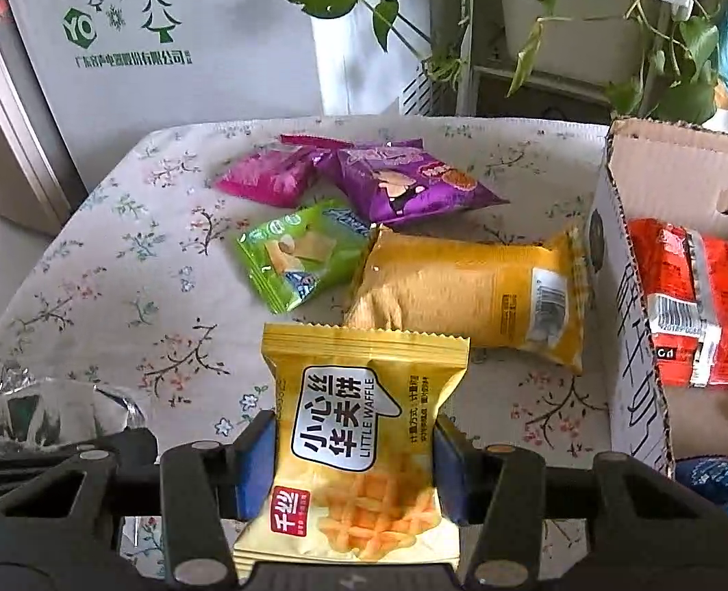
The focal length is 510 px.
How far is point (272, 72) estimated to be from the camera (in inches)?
17.30

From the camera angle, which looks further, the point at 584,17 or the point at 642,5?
the point at 584,17

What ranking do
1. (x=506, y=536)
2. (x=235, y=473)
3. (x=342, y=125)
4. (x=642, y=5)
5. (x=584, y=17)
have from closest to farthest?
(x=506, y=536) < (x=235, y=473) < (x=642, y=5) < (x=342, y=125) < (x=584, y=17)

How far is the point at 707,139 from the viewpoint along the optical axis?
0.237 meters

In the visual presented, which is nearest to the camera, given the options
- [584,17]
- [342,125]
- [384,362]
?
[384,362]

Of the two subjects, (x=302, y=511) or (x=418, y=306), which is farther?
(x=418, y=306)

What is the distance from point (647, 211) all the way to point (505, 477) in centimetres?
25.6

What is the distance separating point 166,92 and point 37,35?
266 millimetres

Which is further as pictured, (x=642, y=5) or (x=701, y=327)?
(x=642, y=5)

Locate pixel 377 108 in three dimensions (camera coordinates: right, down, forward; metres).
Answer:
(0.016, -0.206, 0.535)

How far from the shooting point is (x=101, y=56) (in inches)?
20.21

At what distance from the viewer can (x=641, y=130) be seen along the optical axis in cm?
24.4

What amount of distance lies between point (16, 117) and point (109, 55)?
28.2 centimetres

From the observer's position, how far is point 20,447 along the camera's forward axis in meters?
0.177

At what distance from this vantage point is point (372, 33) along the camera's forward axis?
476mm

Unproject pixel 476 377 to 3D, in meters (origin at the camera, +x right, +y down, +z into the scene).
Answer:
(0.056, 0.041, 0.247)

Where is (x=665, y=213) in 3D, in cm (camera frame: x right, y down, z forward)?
(18.6, -5.1, 27.2)

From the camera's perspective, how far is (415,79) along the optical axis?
0.608 meters

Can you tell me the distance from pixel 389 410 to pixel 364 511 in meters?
0.028

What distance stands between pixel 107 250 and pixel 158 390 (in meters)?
0.142

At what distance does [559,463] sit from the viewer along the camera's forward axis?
0.699 feet

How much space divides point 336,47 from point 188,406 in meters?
0.342

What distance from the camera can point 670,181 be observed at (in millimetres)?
258
